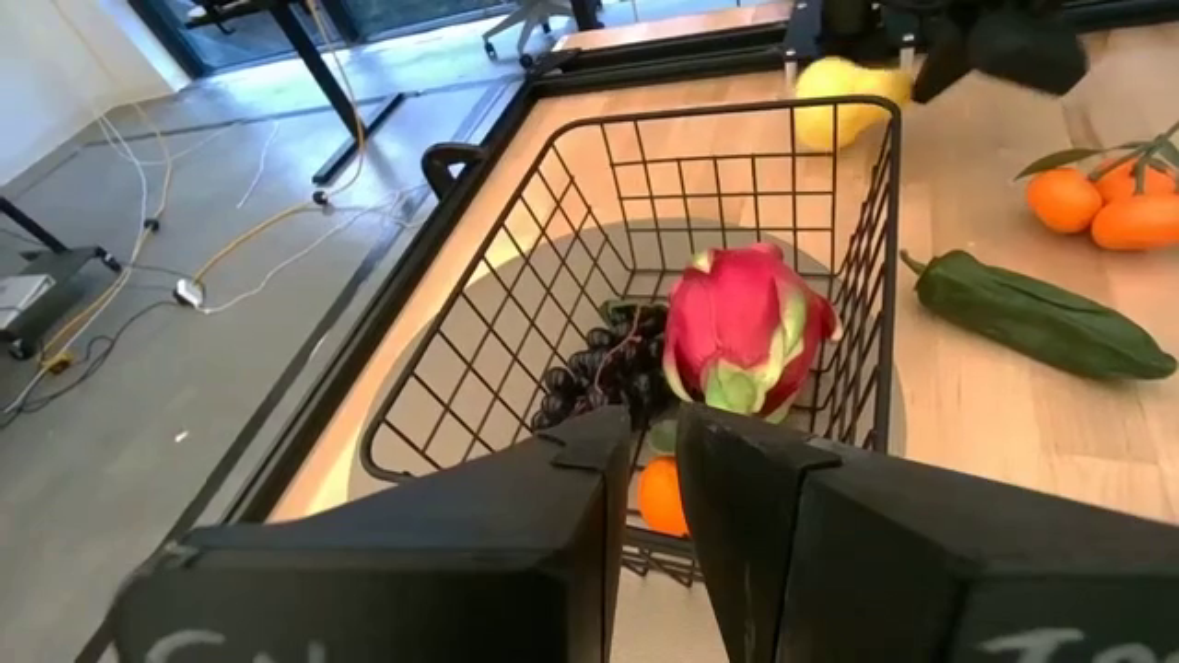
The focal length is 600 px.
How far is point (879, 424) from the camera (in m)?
0.226
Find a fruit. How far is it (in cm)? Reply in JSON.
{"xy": [1062, 192], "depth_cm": 40.3}
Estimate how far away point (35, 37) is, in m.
3.324
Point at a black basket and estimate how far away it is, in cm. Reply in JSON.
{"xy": [623, 203], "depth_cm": 60.2}
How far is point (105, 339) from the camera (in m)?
2.265
